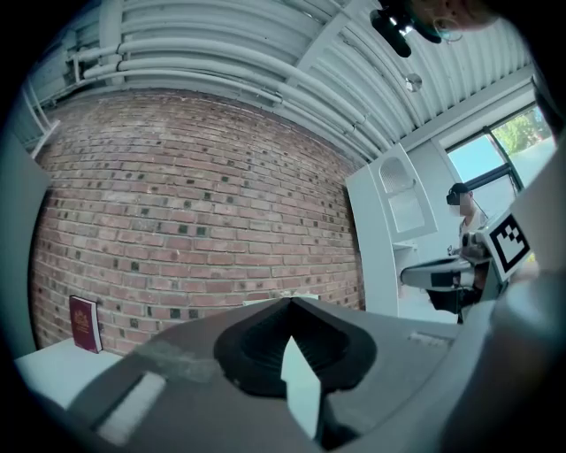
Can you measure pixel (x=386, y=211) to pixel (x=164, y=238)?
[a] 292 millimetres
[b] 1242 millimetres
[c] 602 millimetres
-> [b] 1242 millimetres
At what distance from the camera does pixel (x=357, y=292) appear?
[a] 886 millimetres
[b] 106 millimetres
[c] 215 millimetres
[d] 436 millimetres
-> [a] 886 millimetres
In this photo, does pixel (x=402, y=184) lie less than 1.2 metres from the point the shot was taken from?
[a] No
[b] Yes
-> [b] Yes
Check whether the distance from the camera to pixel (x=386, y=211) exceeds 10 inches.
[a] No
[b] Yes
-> [b] Yes
